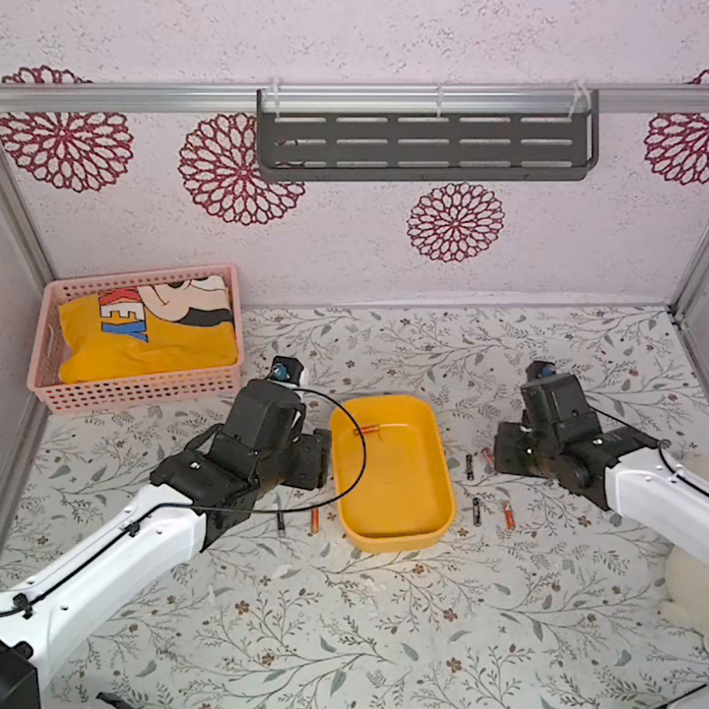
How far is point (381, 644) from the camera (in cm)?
85.1
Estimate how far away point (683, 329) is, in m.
1.28
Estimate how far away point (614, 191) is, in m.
1.11
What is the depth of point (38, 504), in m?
0.98
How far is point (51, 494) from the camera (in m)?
0.99
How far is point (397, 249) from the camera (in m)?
1.20
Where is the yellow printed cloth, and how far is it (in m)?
(184, 320), 1.131 m
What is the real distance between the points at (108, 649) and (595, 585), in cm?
65.8
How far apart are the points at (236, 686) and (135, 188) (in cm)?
77.6
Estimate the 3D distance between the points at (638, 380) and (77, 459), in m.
0.95
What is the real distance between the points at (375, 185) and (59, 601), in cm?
82.9
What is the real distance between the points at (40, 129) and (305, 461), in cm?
67.8
